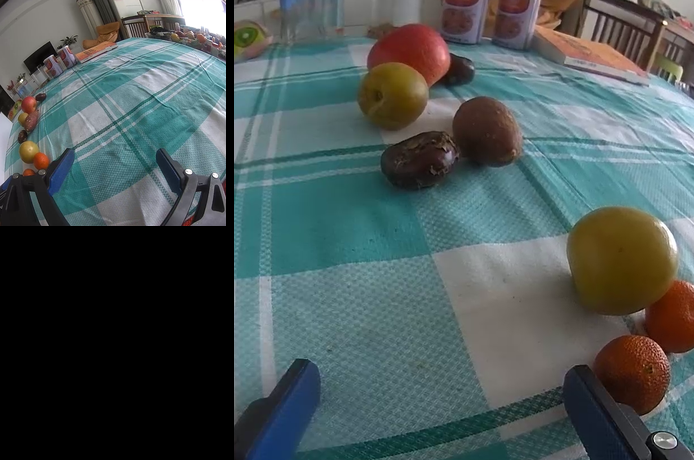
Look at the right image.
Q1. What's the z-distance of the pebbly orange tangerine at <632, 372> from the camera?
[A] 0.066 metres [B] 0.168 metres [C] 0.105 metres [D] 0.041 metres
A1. C

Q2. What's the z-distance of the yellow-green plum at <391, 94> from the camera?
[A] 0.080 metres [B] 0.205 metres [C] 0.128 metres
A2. B

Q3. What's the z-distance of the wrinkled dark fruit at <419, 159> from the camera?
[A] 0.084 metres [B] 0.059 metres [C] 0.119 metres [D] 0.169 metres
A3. D

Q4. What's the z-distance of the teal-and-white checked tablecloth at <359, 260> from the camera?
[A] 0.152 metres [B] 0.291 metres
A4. A

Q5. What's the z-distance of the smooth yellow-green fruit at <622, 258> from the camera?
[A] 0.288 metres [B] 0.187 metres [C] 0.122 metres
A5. C

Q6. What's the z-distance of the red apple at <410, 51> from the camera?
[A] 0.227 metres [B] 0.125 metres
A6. A

